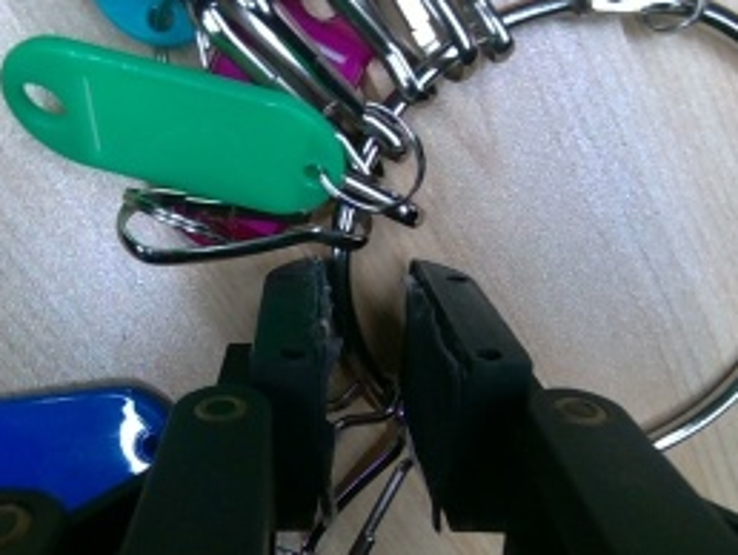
Q1. How much length does the green tag at <190, 130> have?
A1. 4.8 centimetres.

Q2. camera to the blue tag at <58, 444> distance pls
A2. 10.7 centimetres.

Q3. Give me the depth of the green tag at <190, 130>.
A3. 8.2 centimetres.

